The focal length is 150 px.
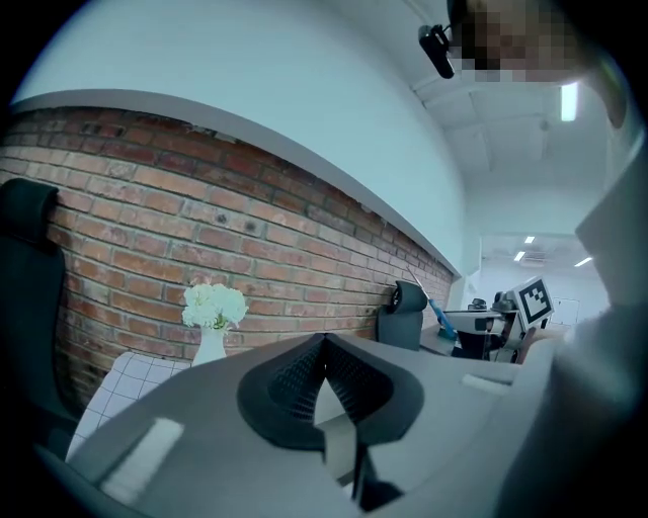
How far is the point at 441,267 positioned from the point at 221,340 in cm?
189.4

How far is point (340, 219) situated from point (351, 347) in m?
0.557

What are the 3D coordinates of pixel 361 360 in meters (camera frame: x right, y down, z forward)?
(0.020, 0.053, 0.068)

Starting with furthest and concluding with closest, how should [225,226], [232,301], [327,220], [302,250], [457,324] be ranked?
[327,220] → [302,250] → [225,226] → [232,301] → [457,324]

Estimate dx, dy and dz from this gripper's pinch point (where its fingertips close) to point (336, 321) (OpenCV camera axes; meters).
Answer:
(0.048, 0.216, 0.511)

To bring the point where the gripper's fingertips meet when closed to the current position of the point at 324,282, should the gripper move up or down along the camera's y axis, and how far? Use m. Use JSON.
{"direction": "down", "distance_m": 0.040}

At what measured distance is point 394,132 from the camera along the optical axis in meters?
0.580

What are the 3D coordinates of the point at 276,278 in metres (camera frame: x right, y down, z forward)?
(-0.147, 0.066, 0.471)

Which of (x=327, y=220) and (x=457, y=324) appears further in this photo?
(x=327, y=220)

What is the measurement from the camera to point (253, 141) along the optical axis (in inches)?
13.24

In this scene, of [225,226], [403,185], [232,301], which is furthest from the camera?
[403,185]

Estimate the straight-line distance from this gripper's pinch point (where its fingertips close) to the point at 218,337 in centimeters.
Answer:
30.9

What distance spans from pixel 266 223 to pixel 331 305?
15.44 inches

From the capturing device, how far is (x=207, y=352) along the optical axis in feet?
0.839

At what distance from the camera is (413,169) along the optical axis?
2.236 feet

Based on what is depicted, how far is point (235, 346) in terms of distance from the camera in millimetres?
402

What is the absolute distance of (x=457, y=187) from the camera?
1410 millimetres

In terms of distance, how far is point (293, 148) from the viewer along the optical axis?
0.354m

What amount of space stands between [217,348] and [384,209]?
0.712m

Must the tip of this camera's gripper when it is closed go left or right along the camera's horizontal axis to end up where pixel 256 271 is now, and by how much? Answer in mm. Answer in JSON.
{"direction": "left", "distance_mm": 207}

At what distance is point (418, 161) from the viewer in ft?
2.395

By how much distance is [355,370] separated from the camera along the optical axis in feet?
0.234

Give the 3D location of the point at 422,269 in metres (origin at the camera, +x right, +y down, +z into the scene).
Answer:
(0.787, 0.092, 1.089)

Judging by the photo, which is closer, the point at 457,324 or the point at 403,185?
the point at 457,324

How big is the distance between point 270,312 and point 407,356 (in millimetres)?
467

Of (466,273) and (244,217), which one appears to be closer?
(244,217)

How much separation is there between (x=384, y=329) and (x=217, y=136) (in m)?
0.967
